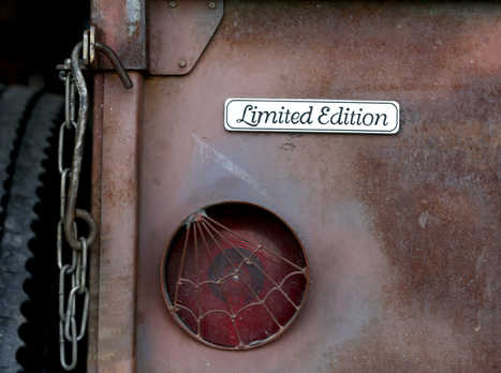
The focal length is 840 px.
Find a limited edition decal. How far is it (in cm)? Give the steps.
Pixel: (312, 116)
Opposite edges: (224, 114), (398, 118)
Size in the image = √((398 - 224)² + (118 - 114)²) = 174 px
Actual size ≈ 13.0 cm
Depth = focal length · actual size / size in the image = 840 · 13.0 / 174 = 62.8 cm
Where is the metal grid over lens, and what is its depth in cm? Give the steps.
Pixel: (234, 275)
Opposite edges: (216, 205), (253, 347)
Size in the image = √((253 - 216)² + (347 - 205)²) = 147 px
Actual size ≈ 10.8 cm
Depth = focal length · actual size / size in the image = 840 · 10.8 / 147 = 61.7 cm
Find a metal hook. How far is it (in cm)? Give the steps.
Pixel: (115, 63)
Opposite edges: (100, 43), (131, 87)
Size in the image = √((131 - 100)² + (87 - 43)²) = 54 px
Actual size ≈ 3.9 cm
Depth = focal length · actual size / size in the image = 840 · 3.9 / 54 = 60.7 cm
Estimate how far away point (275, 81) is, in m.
0.631
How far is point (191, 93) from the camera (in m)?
0.631
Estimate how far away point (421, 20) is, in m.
0.634
